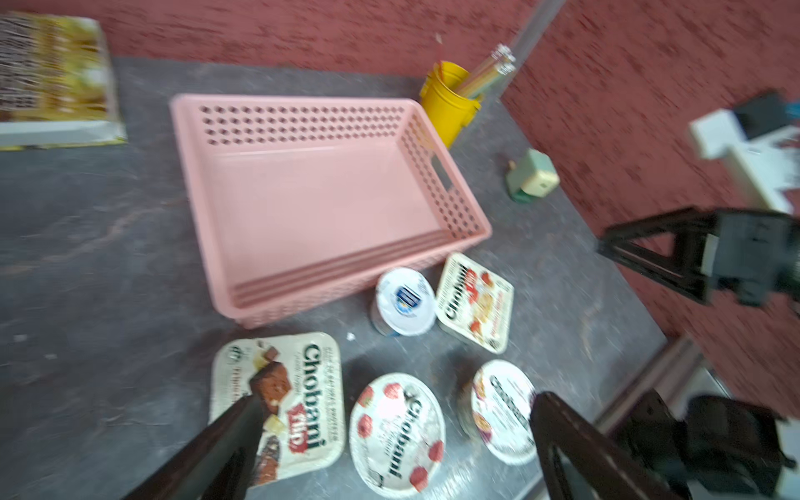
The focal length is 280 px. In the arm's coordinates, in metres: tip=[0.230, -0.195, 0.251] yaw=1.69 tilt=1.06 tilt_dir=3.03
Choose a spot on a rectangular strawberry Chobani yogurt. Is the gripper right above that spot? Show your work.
Rectangular strawberry Chobani yogurt: pixel (473, 294)
Going straight down, the gripper lands at: (317, 420)
Gap right in the picture ≈ 0.191 m
Gap up in the picture ≈ 0.141 m
Picture right, in the arm's axes = (cos(yaw), sin(yaw)) = (cos(1.69), sin(1.69)) = (-0.119, 0.993)
Picture up, in the arm's axes = (-sin(yaw), cos(yaw)) = (-0.993, -0.119)
Move = gap right · picture right + gap up · picture up = 0.191 · (-0.119, 0.993) + 0.141 · (-0.993, -0.119) = (-0.163, 0.173) m
Goal = tip + move = (0.230, -0.195) + (-0.163, 0.173) = (0.067, -0.022) m
Length of the move = √((-0.163)² + 0.173²) = 0.238 m
Lined up (within 0.02 m)? 0.238 ≥ 0.02, so no
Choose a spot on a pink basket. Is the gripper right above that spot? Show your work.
Pink basket: pixel (329, 191)
Going straight down, the gripper lands at: (317, 420)
Gap right in the picture ≈ -0.017 m, ignoring height (the point only appears right of the landing spot because of the viewpoint)
Gap up in the picture ≈ 0.282 m
Picture right, in the arm's axes = (cos(yaw), sin(yaw)) = (cos(1.69), sin(1.69)) = (-0.119, 0.993)
Picture up, in the arm's axes = (-sin(yaw), cos(yaw)) = (-0.993, -0.119)
Move = gap right · picture right + gap up · picture up = -0.017 · (-0.119, 0.993) + 0.282 · (-0.993, -0.119) = (-0.278, -0.050) m
Goal = tip + move = (0.230, -0.195) + (-0.278, -0.050) = (-0.048, -0.245) m
Length of the move = √((-0.278)² + (-0.050)²) = 0.282 m
Lined up (within 0.02 m)? 0.282 ≥ 0.02, so no
